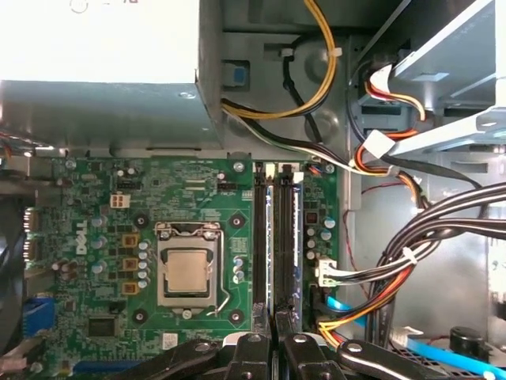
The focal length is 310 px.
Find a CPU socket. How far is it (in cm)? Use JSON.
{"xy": [190, 248], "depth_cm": 24.3}
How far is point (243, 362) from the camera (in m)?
0.09
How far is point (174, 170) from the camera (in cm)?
24.9
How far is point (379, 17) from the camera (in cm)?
23.3
